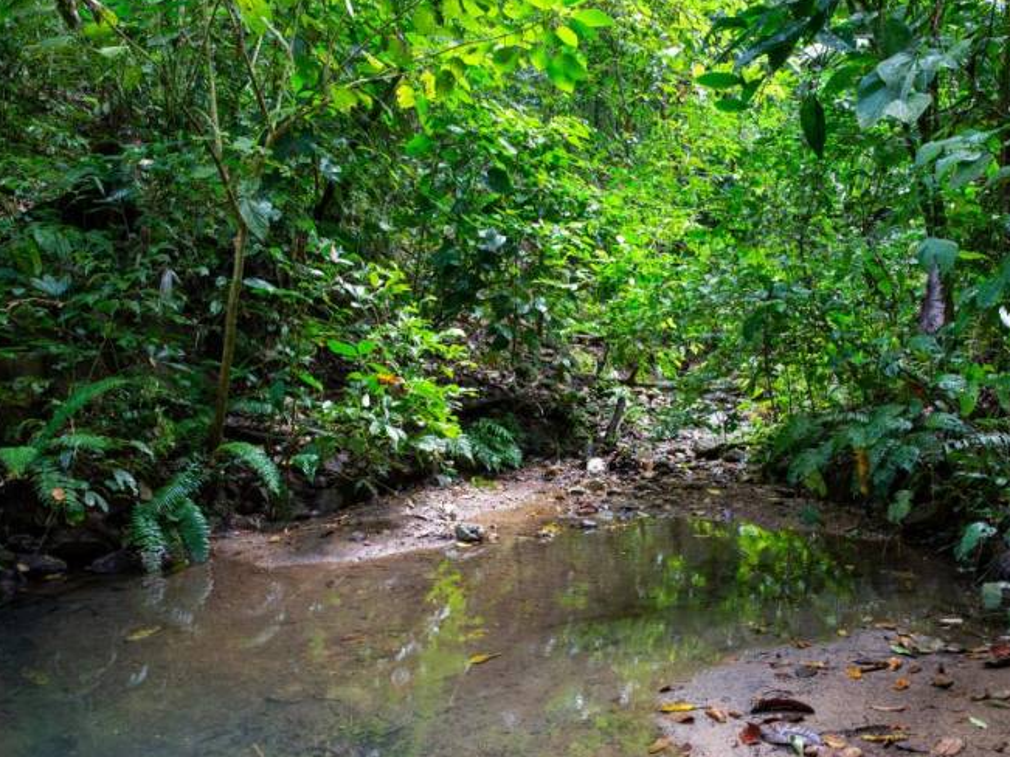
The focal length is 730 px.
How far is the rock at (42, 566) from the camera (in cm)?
420.3
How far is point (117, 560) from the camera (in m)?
4.38
